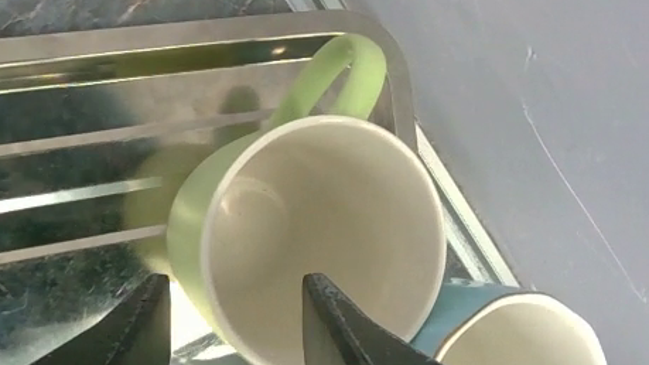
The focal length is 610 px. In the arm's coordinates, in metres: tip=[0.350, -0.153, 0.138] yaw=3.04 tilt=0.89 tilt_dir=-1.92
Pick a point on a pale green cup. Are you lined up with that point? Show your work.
Pale green cup: pixel (284, 228)
Spot straight below the gripper: (212, 273)
Error right in the picture ≈ 0.054 m
Error up in the picture ≈ 0.009 m
Picture right, in the arm's axes = (cos(yaw), sin(yaw)) = (cos(3.04), sin(3.04)) = (-0.995, 0.101)
Picture up, in the arm's axes = (-sin(yaw), cos(yaw)) = (-0.101, -0.995)
Move = error right · picture right + error up · picture up = 0.054 · (-0.995, 0.101) + 0.009 · (-0.101, -0.995) = (-0.055, -0.004) m
Target = tip + move = (0.350, -0.153) + (-0.055, -0.004) = (0.295, -0.157) m
Length of the move = √((-0.055)² + (-0.004)²) = 0.055 m
Lined up (within 0.02 m)? 0.055 ≥ 0.02, so no
